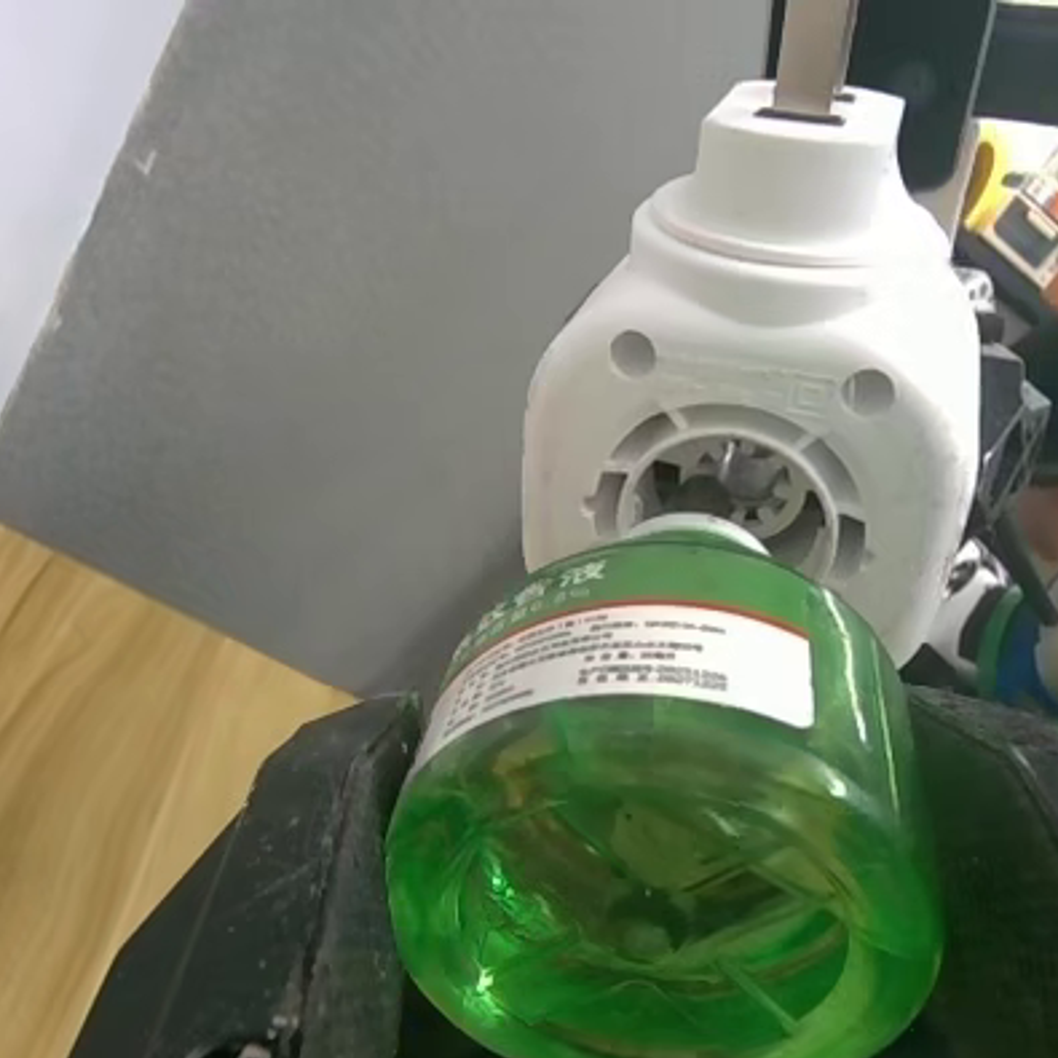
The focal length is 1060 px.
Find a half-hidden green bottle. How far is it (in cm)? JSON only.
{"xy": [660, 882], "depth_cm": 8.3}
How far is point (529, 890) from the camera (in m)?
0.086
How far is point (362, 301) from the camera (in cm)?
71.9
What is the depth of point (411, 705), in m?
0.094
